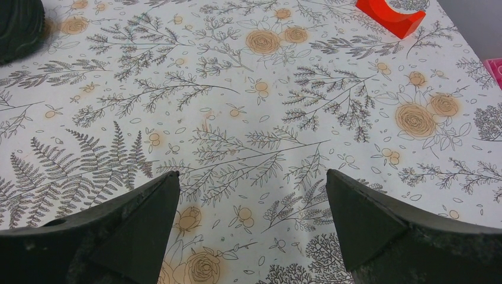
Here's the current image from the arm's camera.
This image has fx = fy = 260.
Input: The black shoe at (21, 12), relative to the gripper: left side or right side? Reply in plain English.
Output: Left, as far as I can tell.
Input: What distance along the pointing axis separates the jaws from the black shoe at (21, 12) in mm? Reply in plain English.
Output: 178 mm in the pointing direction.
